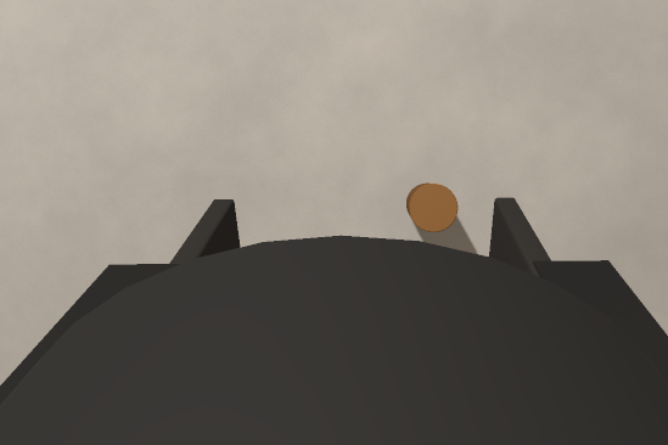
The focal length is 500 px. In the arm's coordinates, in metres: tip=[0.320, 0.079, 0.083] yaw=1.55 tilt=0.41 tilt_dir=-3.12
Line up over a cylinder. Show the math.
Cylinder: pixel (432, 207)
Spot straight below the gripper: (378, 203)
Error right in the image ≈ 0.027 m
Error up in the image ≈ 0.001 m
Image right, in the arm's axes = (cos(yaw), sin(yaw)) = (cos(1.55), sin(1.55)) = (0.021, 1.000)
Image up, in the arm's axes = (-sin(yaw), cos(yaw)) = (-1.000, 0.021)
Move = error right · image right + error up · image up = 0.027 · (0.021, 1.000) + 0.001 · (-1.000, 0.021) = (0.000, 0.027) m
New position = tip + move = (0.320, 0.079) + (0.000, 0.027) = (0.320, 0.106) m
Distance to move = √(0.000² + 0.027²) = 0.027 m
Already lined up (within 0.02 m)? 0.027 ≥ 0.02, so no
